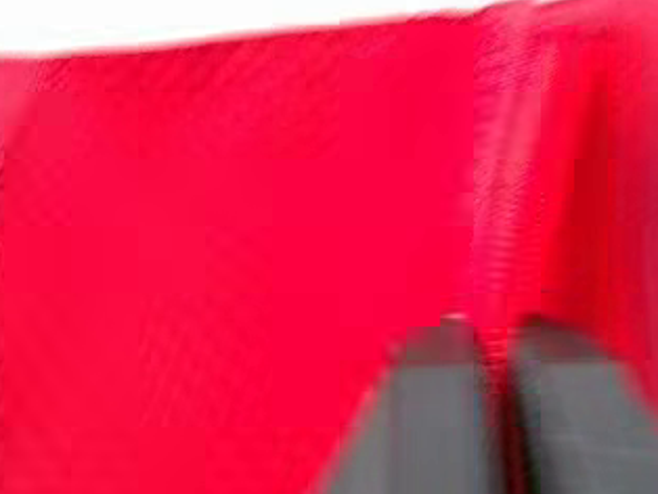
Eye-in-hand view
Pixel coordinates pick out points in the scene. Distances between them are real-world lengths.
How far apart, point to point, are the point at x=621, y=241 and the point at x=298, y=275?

Around 4.5 centimetres

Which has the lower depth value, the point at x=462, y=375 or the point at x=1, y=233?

The point at x=462, y=375

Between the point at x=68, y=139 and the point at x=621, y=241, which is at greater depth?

The point at x=68, y=139

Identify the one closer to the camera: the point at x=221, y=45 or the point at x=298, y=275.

The point at x=298, y=275

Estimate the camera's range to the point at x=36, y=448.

Around 12.3 centimetres

